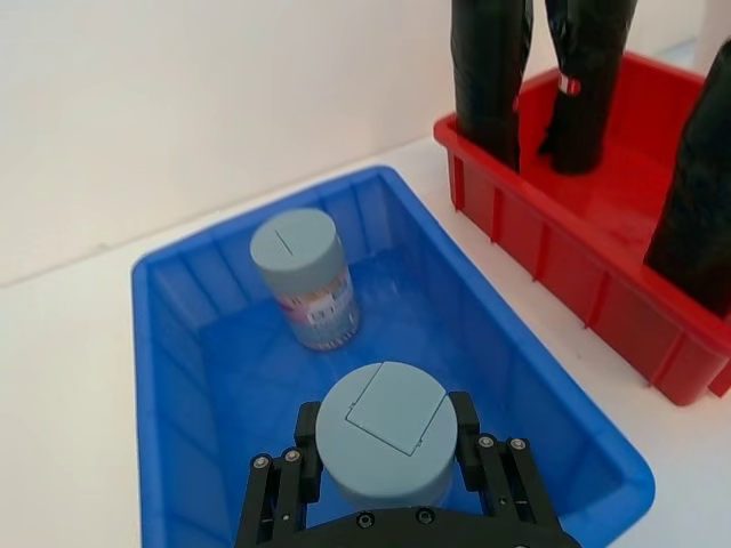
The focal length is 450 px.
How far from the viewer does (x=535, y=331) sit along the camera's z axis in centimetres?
28.2

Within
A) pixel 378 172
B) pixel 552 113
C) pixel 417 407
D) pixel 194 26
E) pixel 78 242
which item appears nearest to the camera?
pixel 417 407

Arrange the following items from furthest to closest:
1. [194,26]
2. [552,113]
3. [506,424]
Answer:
[552,113]
[194,26]
[506,424]

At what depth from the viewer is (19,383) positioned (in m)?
0.32

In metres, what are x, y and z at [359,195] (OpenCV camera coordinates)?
(-0.006, -0.048, 0.302)

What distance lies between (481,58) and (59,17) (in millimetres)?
270

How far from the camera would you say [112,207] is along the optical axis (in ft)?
1.24

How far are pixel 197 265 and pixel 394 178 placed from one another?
137 mm

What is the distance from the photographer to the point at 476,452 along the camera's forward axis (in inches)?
6.24

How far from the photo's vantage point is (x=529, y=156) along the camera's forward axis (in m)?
0.38

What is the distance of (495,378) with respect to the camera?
0.778ft

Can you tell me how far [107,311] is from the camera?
0.35 metres

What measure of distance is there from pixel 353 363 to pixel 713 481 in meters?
0.19

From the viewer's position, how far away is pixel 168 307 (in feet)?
0.89

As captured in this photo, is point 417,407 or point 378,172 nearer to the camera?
point 417,407

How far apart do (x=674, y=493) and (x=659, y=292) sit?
9.3cm

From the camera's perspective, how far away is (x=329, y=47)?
0.36 m

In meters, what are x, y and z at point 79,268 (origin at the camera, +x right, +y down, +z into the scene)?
(-0.251, 0.001, 0.389)

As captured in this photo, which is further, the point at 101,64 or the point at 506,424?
the point at 101,64

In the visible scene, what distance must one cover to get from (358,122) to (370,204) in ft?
0.45

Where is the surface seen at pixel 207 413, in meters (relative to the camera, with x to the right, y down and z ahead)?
(-0.091, 0.083, 0.255)

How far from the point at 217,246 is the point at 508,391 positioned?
19.0 cm

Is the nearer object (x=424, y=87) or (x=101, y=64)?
(x=101, y=64)
